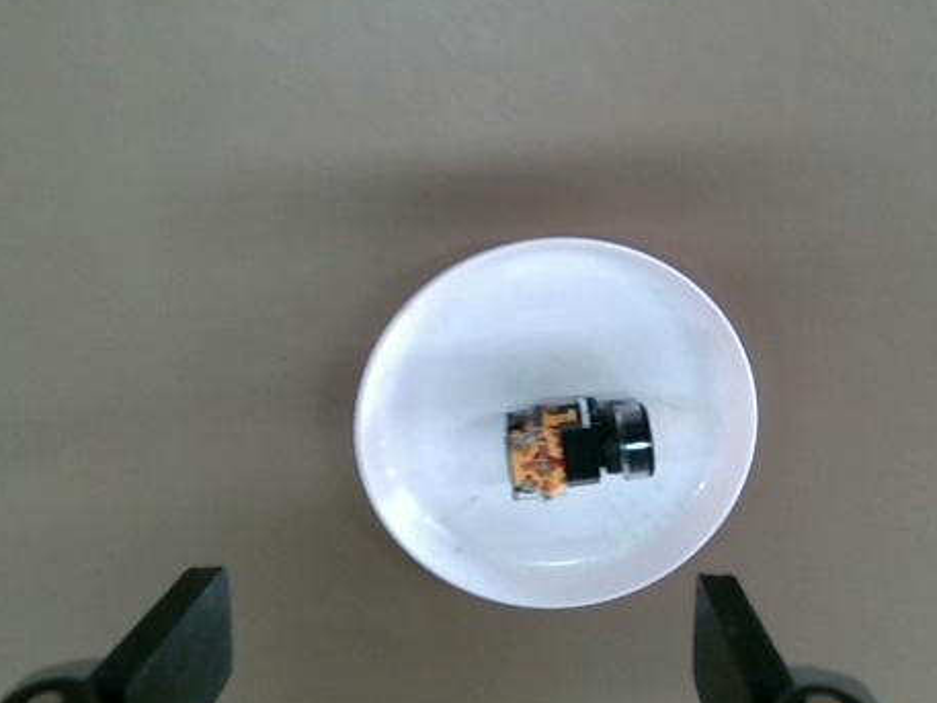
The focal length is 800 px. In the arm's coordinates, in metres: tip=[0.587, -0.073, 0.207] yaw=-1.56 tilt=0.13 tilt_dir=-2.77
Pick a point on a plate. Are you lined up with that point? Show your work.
Plate: at (478, 343)
Going straight down, the gripper lands at: (472, 328)
Offset right in the image ≈ 0.002 m
Offset up in the image ≈ -0.007 m
Image right, in the arm's axes = (cos(yaw), sin(yaw)) = (cos(-1.56), sin(-1.56)) = (0.011, -1.000)
Image up, in the arm's axes = (-sin(yaw), cos(yaw)) = (1.000, 0.011)
Move = offset right × image right + offset up × image up = 0.002 × (0.011, -1.000) + (-0.007) × (1.000, 0.011) = (-0.007, -0.002) m
Goal = tip + move = (0.587, -0.073) + (-0.007, -0.002) = (0.580, -0.075) m
Distance to move = √((-0.007)² + (-0.002)²) = 0.007 m
Lined up (within 0.02 m)? 0.007 < 0.02, so yes
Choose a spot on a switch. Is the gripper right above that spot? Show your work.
Switch: at (577, 447)
Going straight down, the gripper lands at: (472, 328)
Offset right in the image ≈ 0.045 m
Offset up in the image ≈ -0.048 m
Image right, in the arm's axes = (cos(yaw), sin(yaw)) = (cos(-1.56), sin(-1.56)) = (0.011, -1.000)
Image up, in the arm's axes = (-sin(yaw), cos(yaw)) = (1.000, 0.011)
Move = offset right × image right + offset up × image up = 0.045 × (0.011, -1.000) + (-0.048) × (1.000, 0.011) = (-0.048, -0.046) m
Goal = tip + move = (0.587, -0.073) + (-0.048, -0.046) = (0.539, -0.119) m
Distance to move = √((-0.048)² + (-0.046)²) = 0.066 m
Lined up (within 0.02 m)? 0.066 ≥ 0.02, so no
